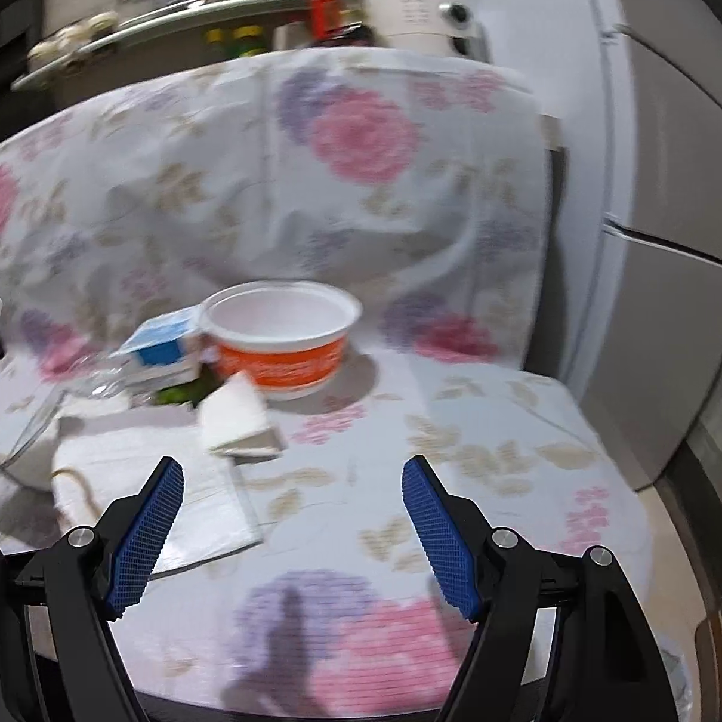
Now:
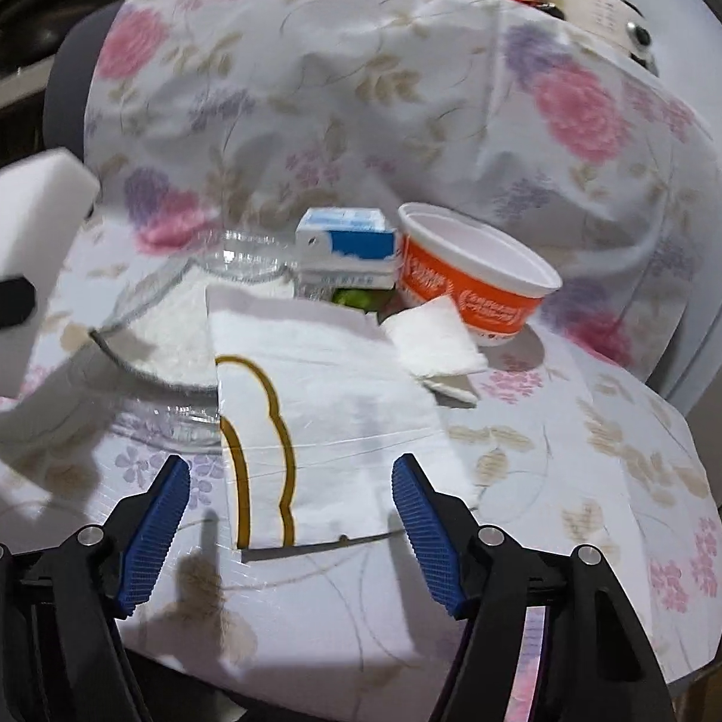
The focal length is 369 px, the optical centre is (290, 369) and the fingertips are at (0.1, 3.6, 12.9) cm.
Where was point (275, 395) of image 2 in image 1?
[89, 488]
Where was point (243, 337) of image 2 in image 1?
[71, 454]
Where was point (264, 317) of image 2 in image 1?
[88, 435]
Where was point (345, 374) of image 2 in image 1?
[140, 463]
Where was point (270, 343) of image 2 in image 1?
[89, 454]
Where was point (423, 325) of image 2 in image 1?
[223, 401]
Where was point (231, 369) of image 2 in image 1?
[62, 477]
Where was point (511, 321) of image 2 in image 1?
[307, 373]
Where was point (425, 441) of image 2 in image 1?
[207, 500]
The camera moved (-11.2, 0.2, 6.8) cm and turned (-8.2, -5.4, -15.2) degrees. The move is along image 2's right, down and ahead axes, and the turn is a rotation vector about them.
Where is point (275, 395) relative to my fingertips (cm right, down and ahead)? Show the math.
In image 1: (89, 488)
Lens distortion: too large to triangulate
Depth: about 14.8 cm
Right of the camera = (x - centre x) * depth / focal length = (275 - 290) * 14.8 / 369 = -0.6 cm
Down from the camera = (y - centre y) * depth / focal length = (395 - 369) * 14.8 / 369 = 1.0 cm
From the fingertips = (right, down, depth) - fingertips = (-0.6, 1.0, 14.8) - (0.1, 3.6, 12.9) = (-0.7, -2.6, 1.9) cm
Between the fingers? no
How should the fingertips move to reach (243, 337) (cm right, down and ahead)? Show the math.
In image 1: (71, 454)
Lens distortion: too large to triangulate
Depth: about 16.2 cm
Right of the camera = (x - centre x) * depth / focal length = (243 - 290) * 16.2 / 369 = -2.1 cm
Down from the camera = (y - centre y) * depth / focal length = (337 - 369) * 16.2 / 369 = -1.4 cm
From the fingertips = (right, down, depth) - fingertips = (-2.1, -1.4, 16.2) - (0.1, 3.6, 12.9) = (-2.2, -5.0, 3.3) cm
Between the fingers? no
